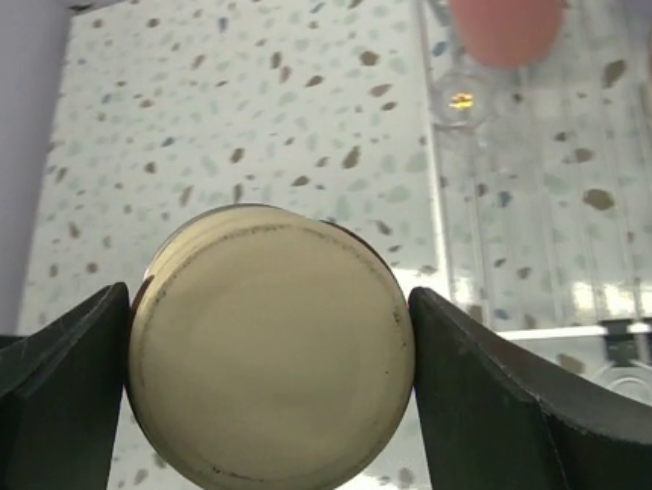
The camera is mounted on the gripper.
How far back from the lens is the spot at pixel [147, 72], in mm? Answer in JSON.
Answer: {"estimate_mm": 744}
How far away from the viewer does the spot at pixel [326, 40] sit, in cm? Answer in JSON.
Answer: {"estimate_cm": 62}
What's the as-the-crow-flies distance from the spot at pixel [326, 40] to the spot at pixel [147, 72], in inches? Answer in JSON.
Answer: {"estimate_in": 10}
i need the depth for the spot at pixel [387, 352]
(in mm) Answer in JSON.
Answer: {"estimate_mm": 134}
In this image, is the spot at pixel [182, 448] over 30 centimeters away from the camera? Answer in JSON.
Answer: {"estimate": false}
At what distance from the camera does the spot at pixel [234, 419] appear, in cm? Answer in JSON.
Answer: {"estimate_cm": 13}
